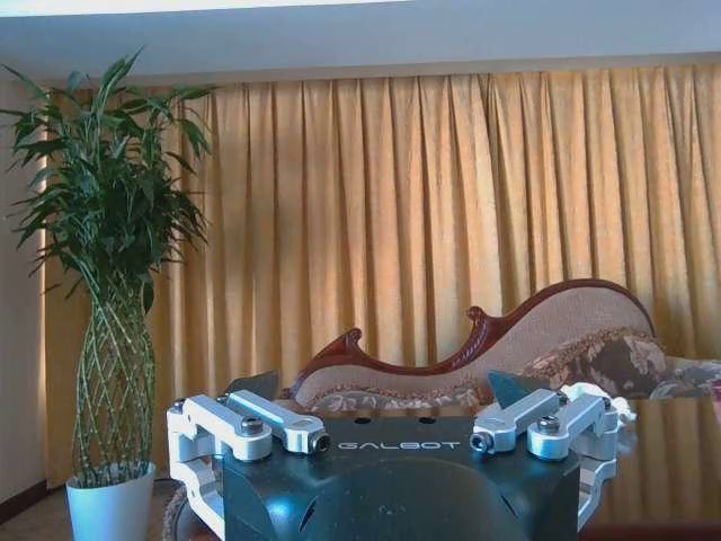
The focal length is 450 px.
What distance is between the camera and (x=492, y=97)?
2641mm

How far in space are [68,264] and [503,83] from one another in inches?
98.19

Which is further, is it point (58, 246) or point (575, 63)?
point (575, 63)

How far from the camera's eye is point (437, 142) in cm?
261.3

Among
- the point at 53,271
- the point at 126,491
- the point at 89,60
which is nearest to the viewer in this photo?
the point at 126,491

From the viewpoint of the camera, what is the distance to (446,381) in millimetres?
1906

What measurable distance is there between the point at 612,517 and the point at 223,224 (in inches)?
97.62

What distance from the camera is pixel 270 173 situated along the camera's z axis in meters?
2.616

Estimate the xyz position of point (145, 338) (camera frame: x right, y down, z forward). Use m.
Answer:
(-0.937, 0.271, 1.917)

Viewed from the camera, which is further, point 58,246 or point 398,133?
point 398,133

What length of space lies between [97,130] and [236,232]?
36.47 inches

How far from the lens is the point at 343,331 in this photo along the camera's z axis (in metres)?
2.514

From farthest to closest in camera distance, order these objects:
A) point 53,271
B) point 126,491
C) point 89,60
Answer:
point 53,271 > point 89,60 > point 126,491

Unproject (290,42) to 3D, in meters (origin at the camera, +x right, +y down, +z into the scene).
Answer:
(-0.344, -1.125, 2.122)

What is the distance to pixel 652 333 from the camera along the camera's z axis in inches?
78.06

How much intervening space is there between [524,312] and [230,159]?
184.4 cm

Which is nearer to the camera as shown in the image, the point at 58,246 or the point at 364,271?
the point at 58,246

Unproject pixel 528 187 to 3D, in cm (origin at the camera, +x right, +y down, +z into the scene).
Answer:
(99.3, -52.6, 262.7)

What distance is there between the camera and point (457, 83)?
2.623 metres

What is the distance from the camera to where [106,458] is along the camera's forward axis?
1840 mm

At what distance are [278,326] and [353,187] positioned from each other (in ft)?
3.014

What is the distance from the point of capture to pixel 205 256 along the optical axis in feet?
8.487

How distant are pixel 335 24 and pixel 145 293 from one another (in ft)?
4.965
